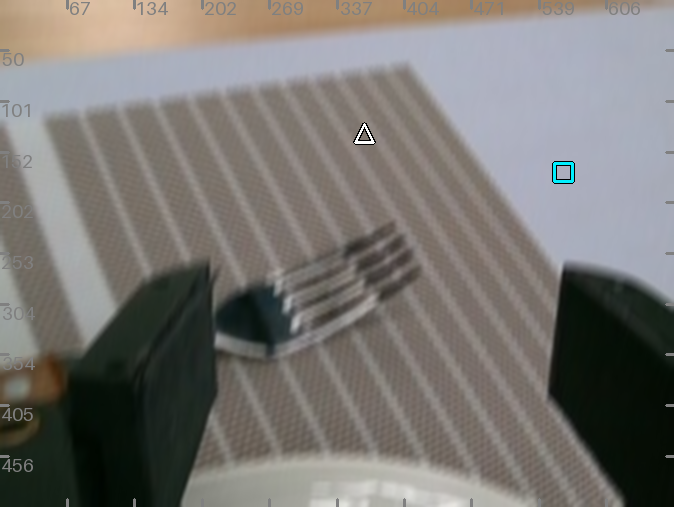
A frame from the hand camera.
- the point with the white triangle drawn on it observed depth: 24 centimetres
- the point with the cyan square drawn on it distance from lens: 26 centimetres
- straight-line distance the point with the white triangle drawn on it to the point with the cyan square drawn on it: 9 centimetres
